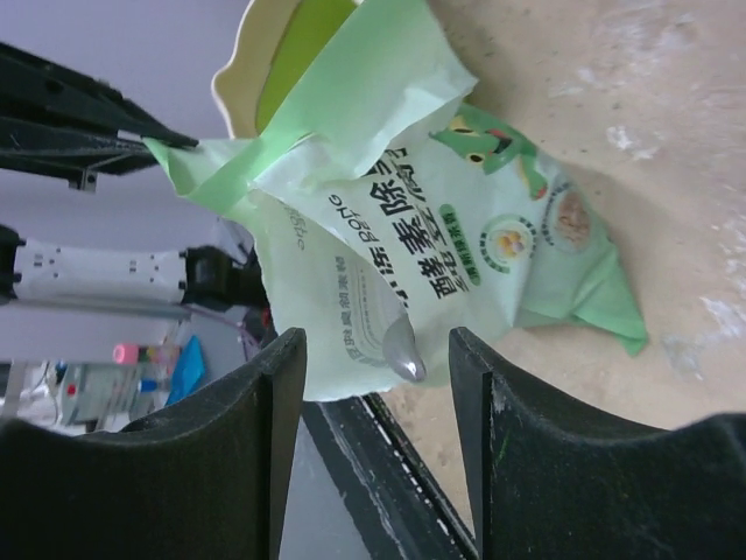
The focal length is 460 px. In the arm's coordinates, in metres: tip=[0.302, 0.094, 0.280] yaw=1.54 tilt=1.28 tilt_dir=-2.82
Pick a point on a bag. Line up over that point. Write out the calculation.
Bag: at (408, 218)
Spot straight below the gripper: (663, 363)
Gap right in the picture ≈ -0.054 m
Gap up in the picture ≈ 0.073 m
Picture right, in the arm's axes = (cos(yaw), sin(yaw)) = (cos(1.54), sin(1.54)) = (0.031, 1.000)
Picture up, in the arm's axes = (-sin(yaw), cos(yaw)) = (-1.000, 0.031)
Move = gap right × picture right + gap up × picture up = -0.054 × (0.031, 1.000) + 0.073 × (-1.000, 0.031) = (-0.075, -0.052) m
New position = tip + move = (0.302, 0.094) + (-0.075, -0.052) = (0.227, 0.042) m
Distance to move = √((-0.075)² + (-0.052)²) = 0.091 m
Already lined up (within 0.02 m)? 0.091 ≥ 0.02, so no
